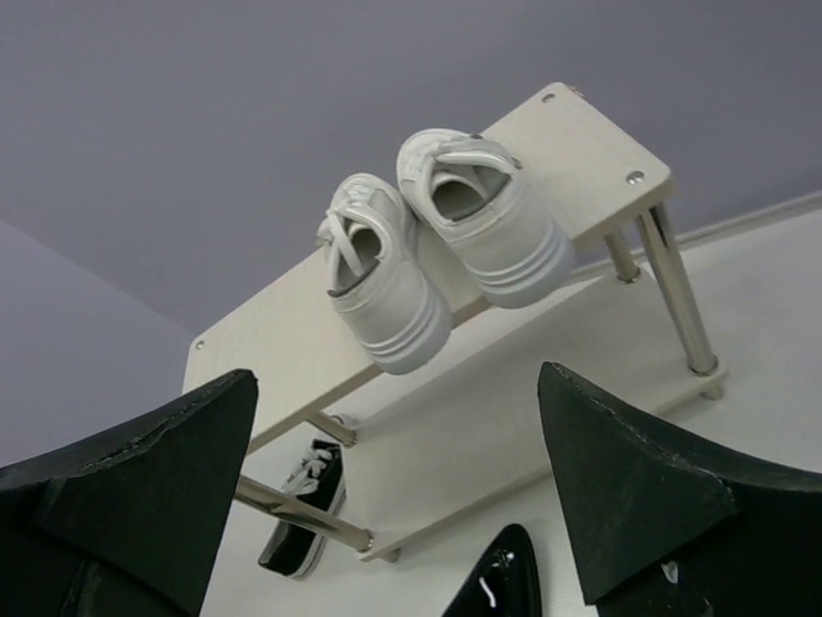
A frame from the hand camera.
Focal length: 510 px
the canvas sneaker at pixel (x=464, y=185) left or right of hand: right
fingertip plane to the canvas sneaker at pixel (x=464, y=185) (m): 0.225
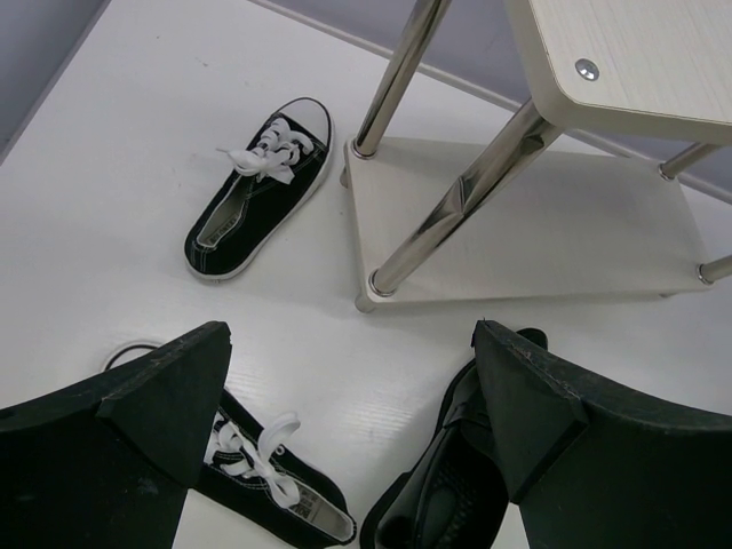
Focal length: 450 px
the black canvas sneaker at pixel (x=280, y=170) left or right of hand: left
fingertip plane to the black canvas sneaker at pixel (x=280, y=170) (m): 0.294
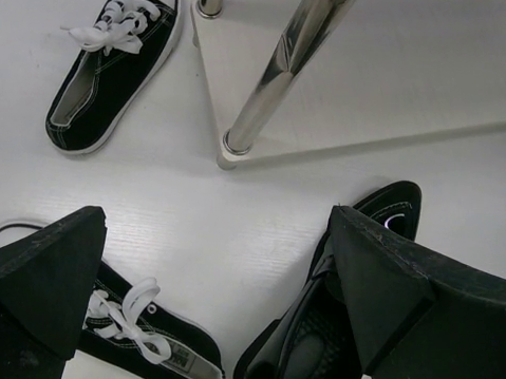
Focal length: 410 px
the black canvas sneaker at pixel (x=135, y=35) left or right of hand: left
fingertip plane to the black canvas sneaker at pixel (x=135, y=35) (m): 0.309
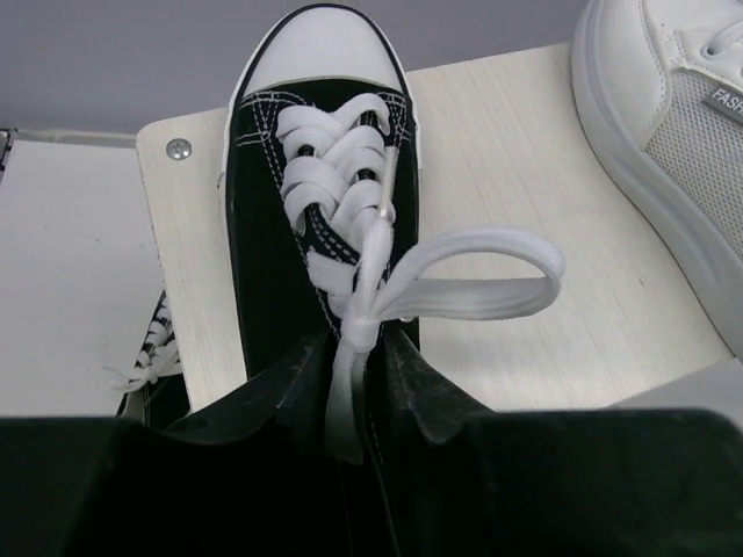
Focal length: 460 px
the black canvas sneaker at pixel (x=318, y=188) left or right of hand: left
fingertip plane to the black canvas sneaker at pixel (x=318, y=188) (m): 0.033
